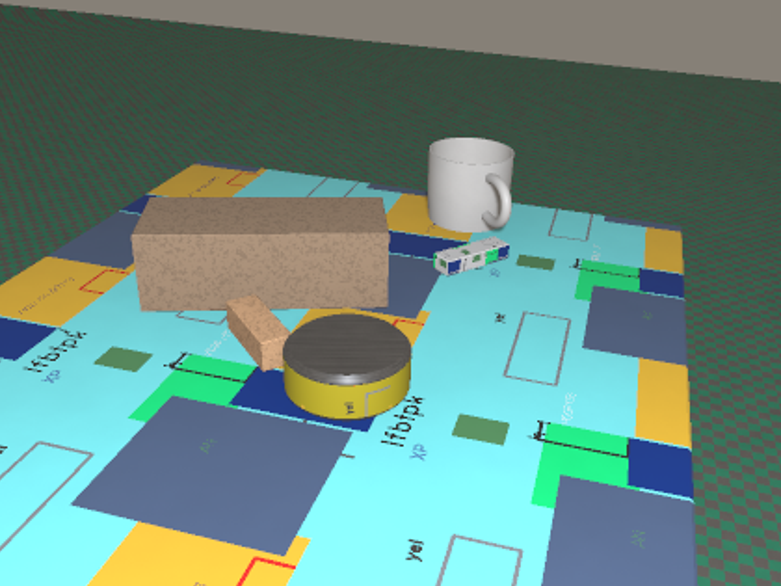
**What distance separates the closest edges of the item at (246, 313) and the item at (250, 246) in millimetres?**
17

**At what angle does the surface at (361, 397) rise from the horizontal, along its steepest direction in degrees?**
90

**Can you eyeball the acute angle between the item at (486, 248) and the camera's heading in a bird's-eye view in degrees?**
55

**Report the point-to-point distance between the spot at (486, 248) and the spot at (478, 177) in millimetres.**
77

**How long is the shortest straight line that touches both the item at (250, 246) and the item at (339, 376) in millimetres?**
65

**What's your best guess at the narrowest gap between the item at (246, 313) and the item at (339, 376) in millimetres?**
5

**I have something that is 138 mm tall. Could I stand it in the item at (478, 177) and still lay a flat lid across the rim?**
nope

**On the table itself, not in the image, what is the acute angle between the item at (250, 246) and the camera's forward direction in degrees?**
85

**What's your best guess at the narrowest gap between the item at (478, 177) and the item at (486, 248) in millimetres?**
12

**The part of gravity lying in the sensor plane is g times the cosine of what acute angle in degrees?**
28

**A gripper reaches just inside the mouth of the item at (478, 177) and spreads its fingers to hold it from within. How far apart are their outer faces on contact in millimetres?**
80

